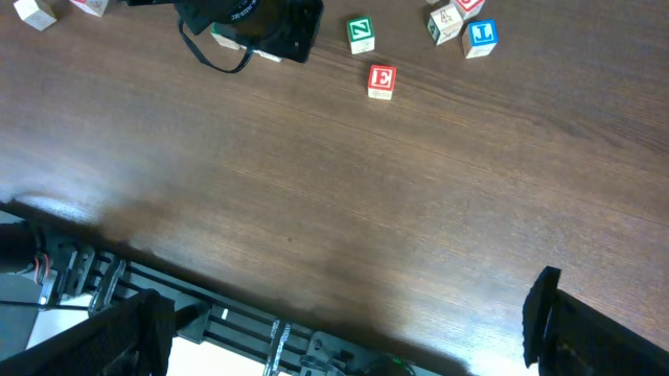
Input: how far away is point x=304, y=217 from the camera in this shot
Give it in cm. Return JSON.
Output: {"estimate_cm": 43.5}
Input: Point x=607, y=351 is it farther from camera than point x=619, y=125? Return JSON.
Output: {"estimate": false}
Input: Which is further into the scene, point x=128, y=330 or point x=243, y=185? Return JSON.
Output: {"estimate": "point x=243, y=185"}
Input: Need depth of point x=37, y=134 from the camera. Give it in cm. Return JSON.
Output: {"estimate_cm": 48.7}
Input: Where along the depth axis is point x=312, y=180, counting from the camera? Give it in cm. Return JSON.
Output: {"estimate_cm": 43.9}
